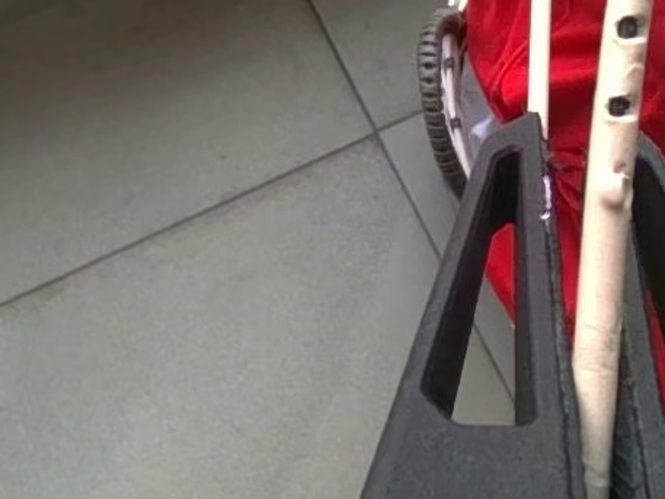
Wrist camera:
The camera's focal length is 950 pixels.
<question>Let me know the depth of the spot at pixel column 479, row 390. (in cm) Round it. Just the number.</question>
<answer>90</answer>
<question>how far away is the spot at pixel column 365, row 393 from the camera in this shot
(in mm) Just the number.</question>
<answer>893</answer>
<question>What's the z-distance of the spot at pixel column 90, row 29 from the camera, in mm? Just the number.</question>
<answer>923</answer>
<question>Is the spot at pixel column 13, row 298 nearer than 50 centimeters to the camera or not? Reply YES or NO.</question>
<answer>NO</answer>
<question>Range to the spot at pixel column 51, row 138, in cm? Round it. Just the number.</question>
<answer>91</answer>
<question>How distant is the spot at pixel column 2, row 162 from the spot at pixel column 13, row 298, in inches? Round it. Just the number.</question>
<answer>5</answer>
